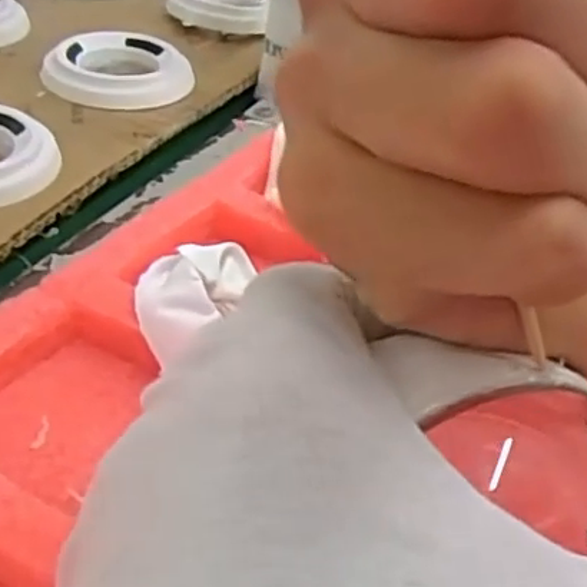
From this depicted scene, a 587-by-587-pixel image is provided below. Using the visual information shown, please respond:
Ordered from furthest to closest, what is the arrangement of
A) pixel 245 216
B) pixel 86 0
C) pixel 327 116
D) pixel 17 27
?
pixel 86 0 > pixel 17 27 > pixel 245 216 > pixel 327 116

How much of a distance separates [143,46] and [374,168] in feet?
1.062

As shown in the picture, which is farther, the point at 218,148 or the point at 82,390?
the point at 218,148

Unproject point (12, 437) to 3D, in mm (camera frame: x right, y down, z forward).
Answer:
(-69, 35, 201)

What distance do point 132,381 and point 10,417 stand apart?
0.107ft

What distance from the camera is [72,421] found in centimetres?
20.8

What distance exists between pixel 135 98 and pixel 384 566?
0.313 m

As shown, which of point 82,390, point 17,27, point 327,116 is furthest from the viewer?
point 17,27

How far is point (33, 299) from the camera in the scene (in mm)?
224

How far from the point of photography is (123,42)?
0.411 m

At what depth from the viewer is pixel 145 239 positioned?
0.252 m

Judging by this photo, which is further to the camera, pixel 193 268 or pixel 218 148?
pixel 218 148

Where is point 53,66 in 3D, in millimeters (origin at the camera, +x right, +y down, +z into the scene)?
(-114, -108, 381)

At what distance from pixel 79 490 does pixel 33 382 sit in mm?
39

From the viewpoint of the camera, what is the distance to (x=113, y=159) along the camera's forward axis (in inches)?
13.22

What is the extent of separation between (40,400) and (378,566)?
0.140 meters

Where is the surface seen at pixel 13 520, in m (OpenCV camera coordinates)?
(-0.058, 0.047, 0.168)

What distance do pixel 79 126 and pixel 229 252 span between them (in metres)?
0.148

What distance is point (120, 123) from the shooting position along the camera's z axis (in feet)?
1.195

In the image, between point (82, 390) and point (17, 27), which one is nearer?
point (82, 390)

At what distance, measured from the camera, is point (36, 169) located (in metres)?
0.308

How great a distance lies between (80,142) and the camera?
13.46 inches

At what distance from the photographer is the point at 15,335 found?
212 mm
